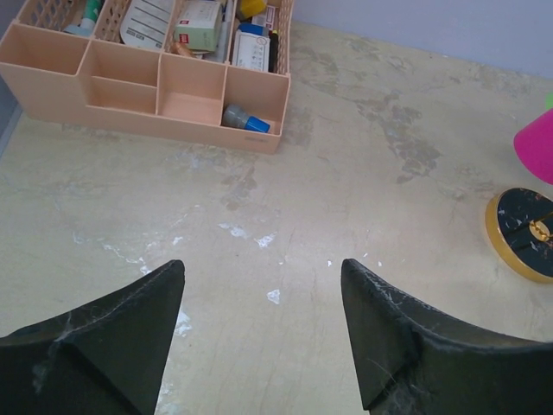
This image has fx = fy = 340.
the peach desk organizer at (95, 81) side relative to gripper (left/right)	left
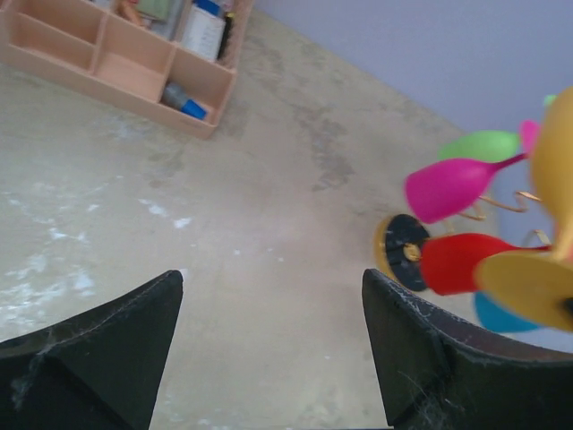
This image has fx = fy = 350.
the peach desk organizer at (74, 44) side relative to gripper (left/right)	left
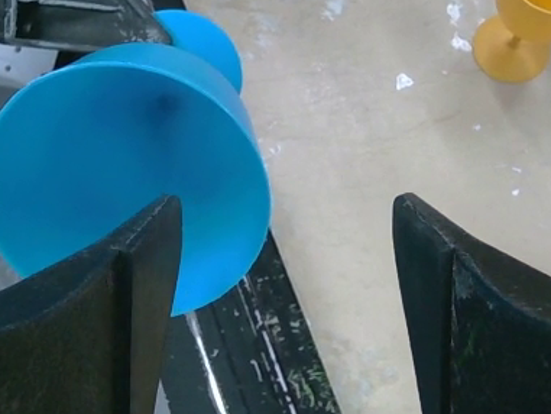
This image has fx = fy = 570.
the blue bowl at (138, 123) side relative to gripper (left/right)	left
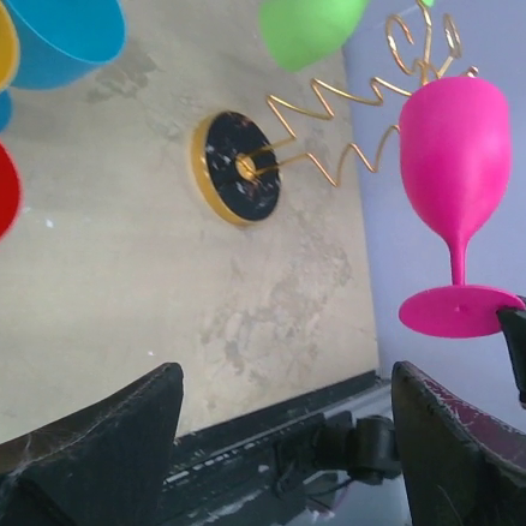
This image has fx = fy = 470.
the blue bowl at (70, 36) side relative to gripper (left/right)	left
